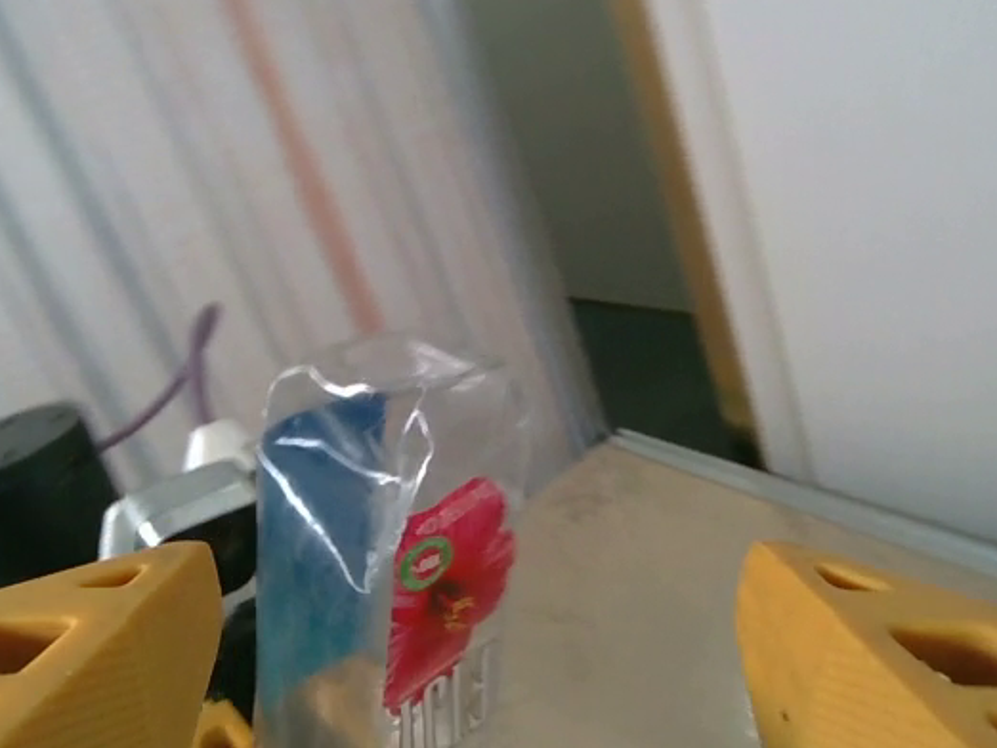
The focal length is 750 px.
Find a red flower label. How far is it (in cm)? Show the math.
Pixel: (453, 558)
Edge pixels: (414, 699), (477, 479)
Size in the image = √((477 − 414)² + (699 − 479)²) = 229 px
True size ≈ 5.5 cm
Depth = focal length × true size ÷ size in the image = 750 × 5.5 ÷ 229 = 18.0 cm
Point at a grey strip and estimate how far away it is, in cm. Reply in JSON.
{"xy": [63, 323], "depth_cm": 75.8}
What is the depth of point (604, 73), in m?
2.455
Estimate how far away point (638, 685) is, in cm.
67.0
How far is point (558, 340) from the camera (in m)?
1.059
